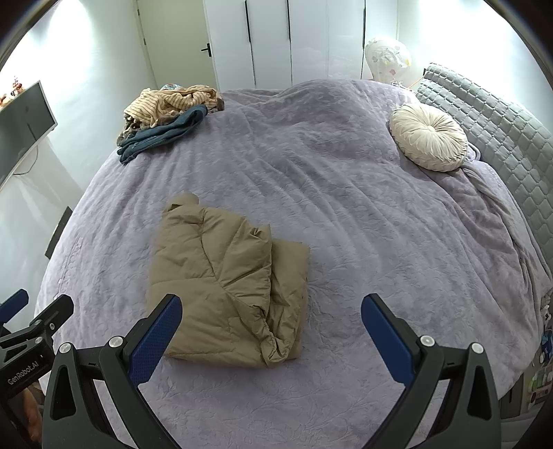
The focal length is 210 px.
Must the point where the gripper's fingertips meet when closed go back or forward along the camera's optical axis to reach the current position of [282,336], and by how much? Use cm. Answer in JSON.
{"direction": "forward", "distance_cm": 18.1}

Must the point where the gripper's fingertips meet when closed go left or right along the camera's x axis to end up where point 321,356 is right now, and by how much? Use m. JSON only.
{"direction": "right", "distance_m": 0.094}

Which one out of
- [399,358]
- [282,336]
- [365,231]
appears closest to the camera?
[399,358]

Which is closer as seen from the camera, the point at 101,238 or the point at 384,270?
the point at 384,270

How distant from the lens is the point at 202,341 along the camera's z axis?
0.290m

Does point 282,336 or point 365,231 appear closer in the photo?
point 282,336

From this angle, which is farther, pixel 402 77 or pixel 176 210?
pixel 402 77

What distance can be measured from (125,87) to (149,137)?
1842mm

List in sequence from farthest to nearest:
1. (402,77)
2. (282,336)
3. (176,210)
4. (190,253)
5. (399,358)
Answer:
(402,77) > (176,210) > (190,253) > (282,336) > (399,358)

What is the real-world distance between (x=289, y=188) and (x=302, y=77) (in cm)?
191.8

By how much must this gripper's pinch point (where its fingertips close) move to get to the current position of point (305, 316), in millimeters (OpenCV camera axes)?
(63, 111, 239)

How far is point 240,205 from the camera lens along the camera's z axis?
1.924ft

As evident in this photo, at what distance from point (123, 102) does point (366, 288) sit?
2692 millimetres

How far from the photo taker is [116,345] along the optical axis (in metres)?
0.061

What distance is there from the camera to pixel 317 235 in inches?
20.38

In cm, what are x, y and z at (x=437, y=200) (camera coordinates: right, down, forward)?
(58.4, -12.4, 56.8)

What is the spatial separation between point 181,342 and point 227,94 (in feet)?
4.476

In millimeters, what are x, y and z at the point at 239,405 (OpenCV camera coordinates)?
(-57, 309, 295)

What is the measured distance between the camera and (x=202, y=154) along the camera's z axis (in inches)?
29.21

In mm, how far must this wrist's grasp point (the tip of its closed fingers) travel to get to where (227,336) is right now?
225

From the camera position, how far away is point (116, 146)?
5.282ft

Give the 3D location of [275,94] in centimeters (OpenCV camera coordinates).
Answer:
(3.1, -84.5, 107.7)

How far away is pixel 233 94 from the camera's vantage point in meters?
1.119

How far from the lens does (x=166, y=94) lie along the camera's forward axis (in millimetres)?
856

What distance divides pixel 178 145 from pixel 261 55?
1.630 metres

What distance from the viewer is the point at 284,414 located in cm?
28.2

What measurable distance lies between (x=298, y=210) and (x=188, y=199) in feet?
0.938
